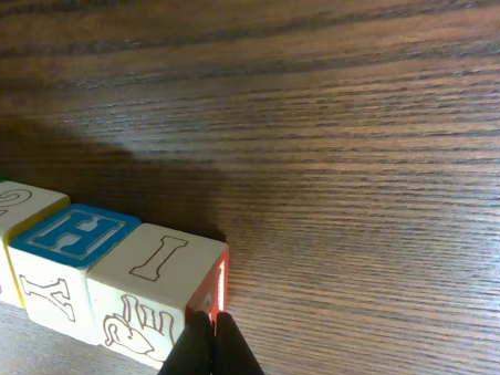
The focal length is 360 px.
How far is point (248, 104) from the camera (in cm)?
9.3
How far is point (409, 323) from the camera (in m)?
0.101
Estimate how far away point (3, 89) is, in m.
0.124
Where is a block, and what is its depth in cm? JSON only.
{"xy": [59, 249], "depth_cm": 10.5}
